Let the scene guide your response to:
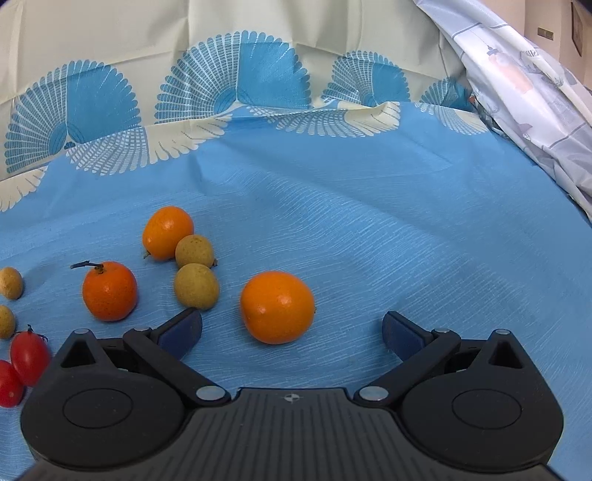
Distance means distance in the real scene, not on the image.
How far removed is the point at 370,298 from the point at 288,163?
0.17 meters

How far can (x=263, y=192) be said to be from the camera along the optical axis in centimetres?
22.3

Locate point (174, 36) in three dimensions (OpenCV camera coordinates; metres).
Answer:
(-0.186, -0.332, 0.309)

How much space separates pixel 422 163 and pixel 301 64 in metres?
0.26

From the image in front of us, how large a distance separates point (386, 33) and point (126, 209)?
1.952 feet

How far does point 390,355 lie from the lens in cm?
12.2

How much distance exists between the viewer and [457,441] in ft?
0.12

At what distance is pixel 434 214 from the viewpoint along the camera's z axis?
0.719ft

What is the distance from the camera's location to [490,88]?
433 mm

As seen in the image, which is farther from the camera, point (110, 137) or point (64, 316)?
point (110, 137)

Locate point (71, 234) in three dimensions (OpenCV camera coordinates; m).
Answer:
(-0.199, -0.013, 0.189)

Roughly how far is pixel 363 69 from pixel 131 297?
550mm

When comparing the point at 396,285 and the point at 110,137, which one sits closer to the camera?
the point at 396,285

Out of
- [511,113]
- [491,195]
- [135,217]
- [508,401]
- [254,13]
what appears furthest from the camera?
[511,113]

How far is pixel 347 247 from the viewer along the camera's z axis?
0.17 meters

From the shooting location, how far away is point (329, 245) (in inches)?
6.99

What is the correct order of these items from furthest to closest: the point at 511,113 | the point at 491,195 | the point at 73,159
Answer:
the point at 511,113 → the point at 73,159 → the point at 491,195

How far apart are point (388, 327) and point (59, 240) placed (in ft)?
0.86

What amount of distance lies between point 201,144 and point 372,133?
236mm

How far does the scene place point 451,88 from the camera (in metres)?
0.55

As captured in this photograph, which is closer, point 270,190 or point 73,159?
point 270,190

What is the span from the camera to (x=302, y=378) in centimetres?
11.2

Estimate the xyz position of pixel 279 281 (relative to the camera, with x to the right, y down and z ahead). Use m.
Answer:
(-0.006, 0.015, 0.124)
